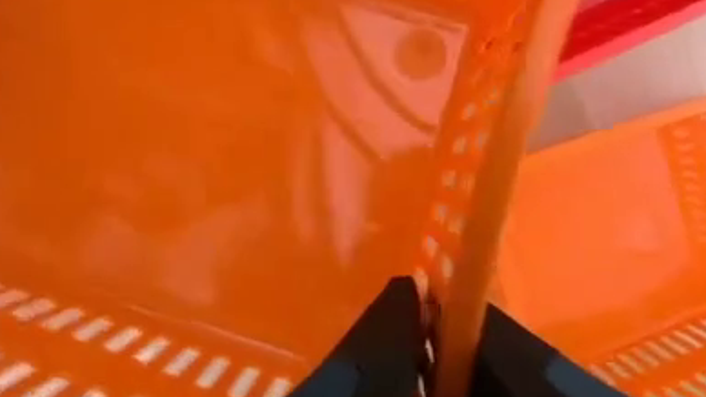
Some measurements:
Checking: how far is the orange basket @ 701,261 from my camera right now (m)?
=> 0.282
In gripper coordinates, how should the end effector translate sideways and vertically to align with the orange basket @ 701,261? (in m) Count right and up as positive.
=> [+0.145, -0.071]
